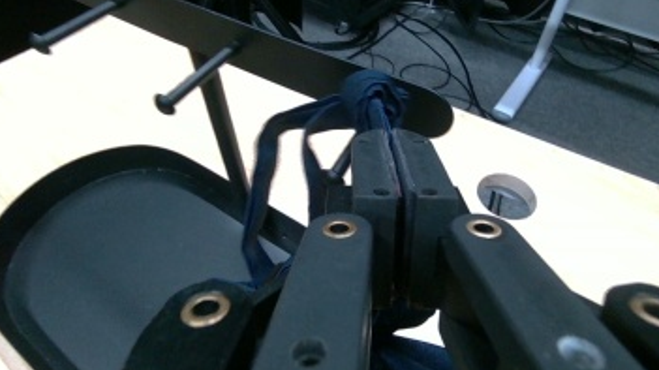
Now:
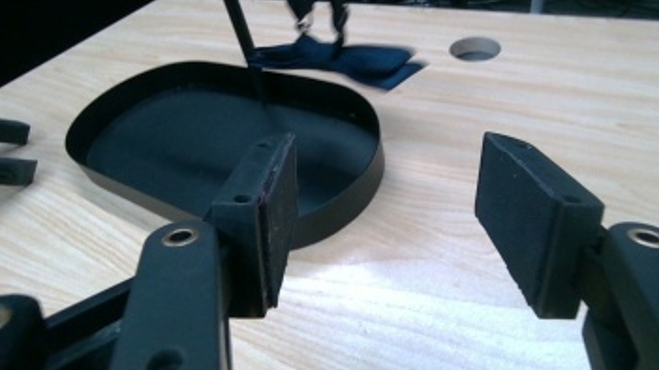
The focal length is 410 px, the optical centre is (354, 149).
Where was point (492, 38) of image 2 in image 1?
[524, 180]
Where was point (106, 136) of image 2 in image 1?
[38, 231]
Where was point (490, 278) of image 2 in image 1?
out of view
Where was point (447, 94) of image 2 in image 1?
hidden
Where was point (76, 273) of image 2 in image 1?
out of view
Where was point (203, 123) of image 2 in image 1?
[166, 242]
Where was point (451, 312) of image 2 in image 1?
out of view
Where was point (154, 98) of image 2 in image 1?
[110, 179]
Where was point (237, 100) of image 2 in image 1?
[213, 212]
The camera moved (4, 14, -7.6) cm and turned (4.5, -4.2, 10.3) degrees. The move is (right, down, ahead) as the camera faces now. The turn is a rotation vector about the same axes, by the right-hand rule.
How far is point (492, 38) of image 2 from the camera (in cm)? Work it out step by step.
Match in image 1: (524, 180)
Lens distortion: small
Without the rotation = (524, 180) rotated by (-4.5, 4.2, -10.3) degrees = (567, 179)
Disparity in y = 179 − 38 = 141 px
Pixels from centre = 179 − 149 = 30 px
Depth = (focal length × move down − pixels from centre × move ahead) / disparity = (410 × 14 − 30 × (-7.6)) / 141 = (5740 − (-228)) / 141 = 5968 / 141 = 42.3 cm
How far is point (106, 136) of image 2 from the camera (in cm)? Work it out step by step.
Match in image 1: (38, 231)
Lens distortion: small
Without the rotation = (38, 231) rotated by (-4.5, 4.2, -10.3) degrees = (98, 311)
Disparity in y = 311 − 136 = 175 px
Pixels from centre = 311 − 149 = 162 px
Depth = (focal length × move down − pixels from centre × move ahead) / disparity = (410 × 14 − 162 × (-7.6)) / 175 = (5740 − (-1231.2)) / 175 = 6971.2 / 175 = 39.8 cm
